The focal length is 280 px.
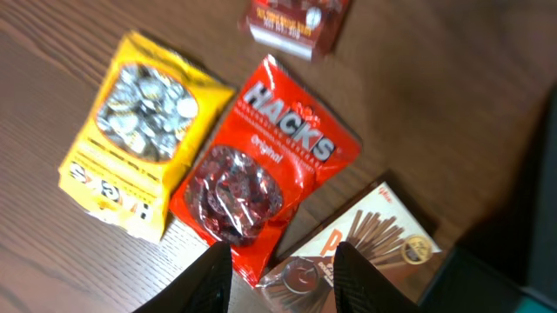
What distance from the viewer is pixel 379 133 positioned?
0.258 meters

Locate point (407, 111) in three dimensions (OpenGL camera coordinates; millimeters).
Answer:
(115, 41, -255)

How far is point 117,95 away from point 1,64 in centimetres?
14.3

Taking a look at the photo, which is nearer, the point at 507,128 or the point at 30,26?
the point at 507,128

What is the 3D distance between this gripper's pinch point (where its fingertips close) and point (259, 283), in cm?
17.2

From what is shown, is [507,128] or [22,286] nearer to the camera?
[507,128]

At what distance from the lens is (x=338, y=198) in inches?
10.38

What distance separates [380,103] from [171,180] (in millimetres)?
200

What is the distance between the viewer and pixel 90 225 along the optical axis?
0.927 ft

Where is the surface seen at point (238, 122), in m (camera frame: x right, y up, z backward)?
(-0.036, 0.029, -0.238)

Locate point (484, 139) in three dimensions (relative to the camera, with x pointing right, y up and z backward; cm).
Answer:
(18.3, 1.5, -25.2)

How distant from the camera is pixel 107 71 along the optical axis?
27.2cm

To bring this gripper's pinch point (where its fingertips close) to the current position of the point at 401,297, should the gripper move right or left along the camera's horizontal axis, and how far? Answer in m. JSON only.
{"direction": "right", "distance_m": 0.027}

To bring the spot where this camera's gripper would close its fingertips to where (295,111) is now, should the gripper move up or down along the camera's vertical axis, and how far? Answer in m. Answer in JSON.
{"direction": "up", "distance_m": 0.072}

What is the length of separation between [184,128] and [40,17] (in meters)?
0.190

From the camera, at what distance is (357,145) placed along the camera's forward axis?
0.810ft

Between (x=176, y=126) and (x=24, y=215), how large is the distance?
196mm

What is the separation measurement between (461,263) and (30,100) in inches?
17.03

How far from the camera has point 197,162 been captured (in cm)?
26.6

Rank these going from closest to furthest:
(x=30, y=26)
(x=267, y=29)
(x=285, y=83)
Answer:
(x=267, y=29) → (x=285, y=83) → (x=30, y=26)

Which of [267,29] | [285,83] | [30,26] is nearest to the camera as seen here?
[267,29]

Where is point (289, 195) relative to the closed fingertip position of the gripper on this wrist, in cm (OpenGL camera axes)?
(0.8, 0.2, -14.0)

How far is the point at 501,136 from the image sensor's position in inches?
9.87

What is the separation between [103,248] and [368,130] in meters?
0.286

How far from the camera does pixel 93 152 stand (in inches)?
9.94

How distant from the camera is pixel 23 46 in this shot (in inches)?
10.89

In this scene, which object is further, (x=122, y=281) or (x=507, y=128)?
(x=122, y=281)
